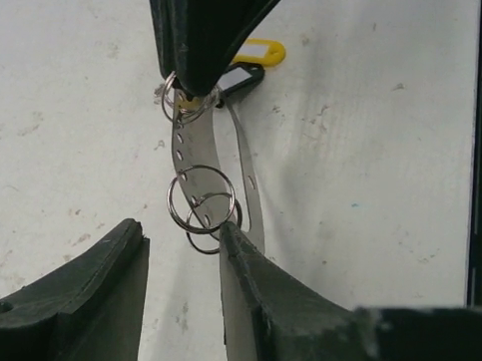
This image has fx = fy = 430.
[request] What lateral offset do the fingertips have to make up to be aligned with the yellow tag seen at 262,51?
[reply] 50mm to the right.
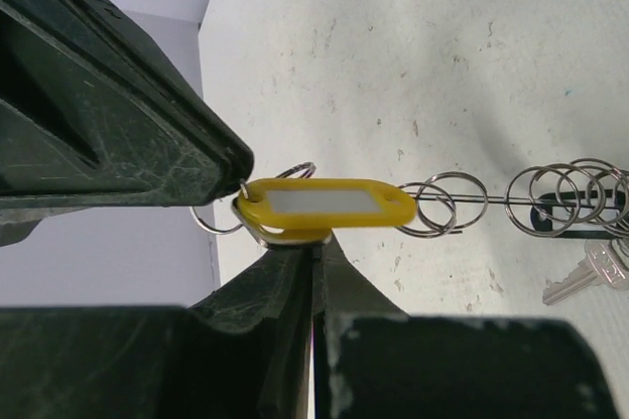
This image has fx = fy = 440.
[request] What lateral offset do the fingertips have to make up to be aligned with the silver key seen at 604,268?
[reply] 127mm to the right.
